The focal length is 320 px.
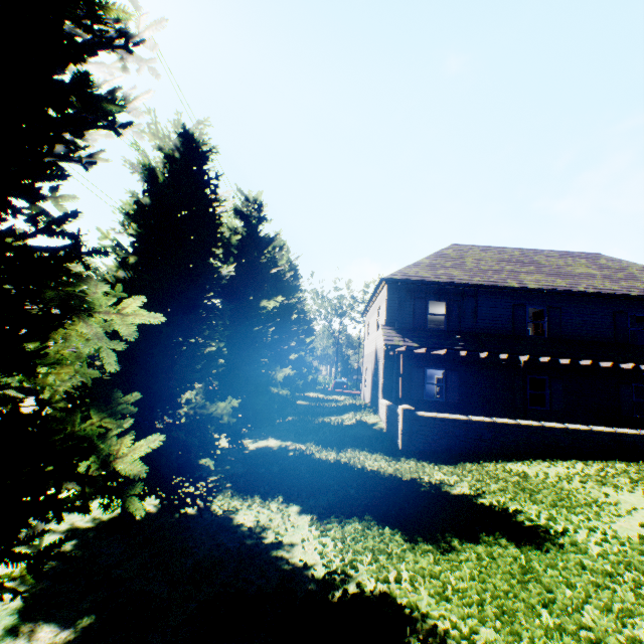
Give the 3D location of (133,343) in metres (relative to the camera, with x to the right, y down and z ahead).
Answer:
(-3.66, 0.42, 6.25)

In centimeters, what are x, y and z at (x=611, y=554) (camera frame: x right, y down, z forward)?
(448, 361, 499)

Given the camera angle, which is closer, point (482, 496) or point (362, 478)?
point (482, 496)

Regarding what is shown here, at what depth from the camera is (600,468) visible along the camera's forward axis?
928 cm

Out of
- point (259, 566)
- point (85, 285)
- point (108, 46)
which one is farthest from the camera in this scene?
point (259, 566)

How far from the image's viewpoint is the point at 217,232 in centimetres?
782

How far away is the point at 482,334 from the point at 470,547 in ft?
41.2

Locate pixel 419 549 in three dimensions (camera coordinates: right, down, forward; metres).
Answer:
(1.63, 3.82, 5.40)

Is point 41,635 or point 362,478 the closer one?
point 41,635

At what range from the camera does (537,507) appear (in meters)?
6.70

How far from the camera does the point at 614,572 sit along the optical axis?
4457mm

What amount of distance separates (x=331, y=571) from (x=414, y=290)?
13.8 m

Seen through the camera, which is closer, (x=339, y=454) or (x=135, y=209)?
(x=135, y=209)

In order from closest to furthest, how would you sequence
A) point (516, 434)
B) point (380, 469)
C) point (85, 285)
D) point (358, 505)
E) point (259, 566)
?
point (85, 285) < point (259, 566) < point (358, 505) < point (380, 469) < point (516, 434)

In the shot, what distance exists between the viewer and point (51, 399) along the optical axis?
11.4 feet

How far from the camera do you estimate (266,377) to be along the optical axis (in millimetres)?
11609

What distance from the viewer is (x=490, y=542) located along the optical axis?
548 cm

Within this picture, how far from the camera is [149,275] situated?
23.2ft

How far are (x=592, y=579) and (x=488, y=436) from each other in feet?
21.4

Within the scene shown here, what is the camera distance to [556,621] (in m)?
3.77

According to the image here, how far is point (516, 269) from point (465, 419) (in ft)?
39.0

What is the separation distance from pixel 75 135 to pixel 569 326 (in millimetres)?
19885

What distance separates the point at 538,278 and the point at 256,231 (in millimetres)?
15175
